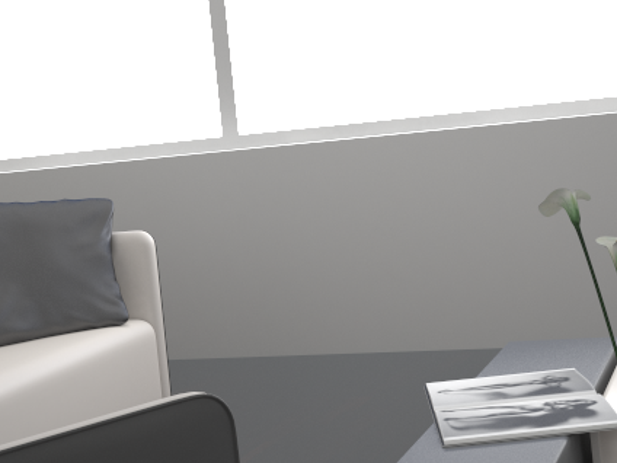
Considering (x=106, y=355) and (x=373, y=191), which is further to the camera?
(x=373, y=191)

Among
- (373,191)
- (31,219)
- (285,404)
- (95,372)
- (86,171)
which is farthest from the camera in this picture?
(86,171)

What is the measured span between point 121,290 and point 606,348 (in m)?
1.70

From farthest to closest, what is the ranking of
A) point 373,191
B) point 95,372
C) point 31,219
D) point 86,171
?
point 86,171 > point 373,191 > point 31,219 > point 95,372

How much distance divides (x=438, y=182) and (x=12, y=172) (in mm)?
1985

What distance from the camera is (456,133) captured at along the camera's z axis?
16.5 ft

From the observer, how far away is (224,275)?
215 inches

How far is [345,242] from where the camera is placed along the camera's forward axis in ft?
17.2

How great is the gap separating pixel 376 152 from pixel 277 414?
127 centimetres

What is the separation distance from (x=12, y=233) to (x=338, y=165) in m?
1.55

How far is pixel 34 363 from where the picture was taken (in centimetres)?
359

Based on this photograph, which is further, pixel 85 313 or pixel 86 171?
pixel 86 171

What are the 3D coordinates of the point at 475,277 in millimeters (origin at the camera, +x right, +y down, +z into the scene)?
(655, 176, 5064)

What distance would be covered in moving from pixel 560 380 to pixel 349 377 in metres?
1.98

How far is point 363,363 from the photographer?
16.6 feet

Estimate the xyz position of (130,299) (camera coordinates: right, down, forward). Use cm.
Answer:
(-58, 22, 426)

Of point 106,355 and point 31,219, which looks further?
point 31,219

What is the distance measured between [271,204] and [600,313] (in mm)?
1403

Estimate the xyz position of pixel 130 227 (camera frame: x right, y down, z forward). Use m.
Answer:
(-0.77, -0.02, 5.60)

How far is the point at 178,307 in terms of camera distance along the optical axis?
5565 millimetres

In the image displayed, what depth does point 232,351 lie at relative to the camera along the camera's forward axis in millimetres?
5495

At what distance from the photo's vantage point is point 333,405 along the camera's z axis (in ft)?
14.4

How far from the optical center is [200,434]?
153 centimetres
